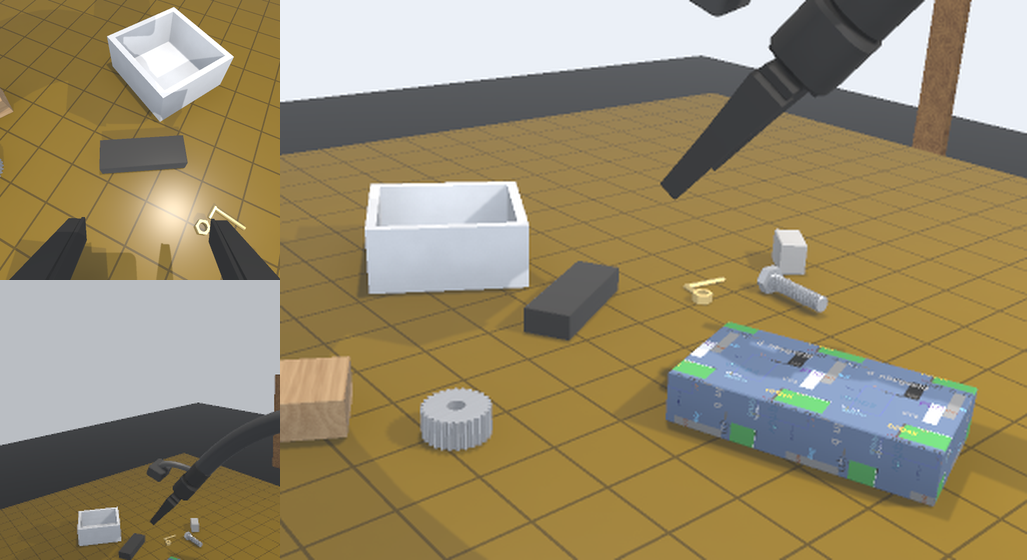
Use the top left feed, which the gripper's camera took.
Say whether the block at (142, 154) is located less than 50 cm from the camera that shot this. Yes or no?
yes
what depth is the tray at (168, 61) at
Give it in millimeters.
293 mm
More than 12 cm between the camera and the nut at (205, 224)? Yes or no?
yes
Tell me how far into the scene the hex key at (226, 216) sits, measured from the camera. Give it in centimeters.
20.0 cm
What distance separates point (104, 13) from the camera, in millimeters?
347 mm
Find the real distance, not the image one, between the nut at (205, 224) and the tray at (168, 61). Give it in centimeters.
22.2 cm
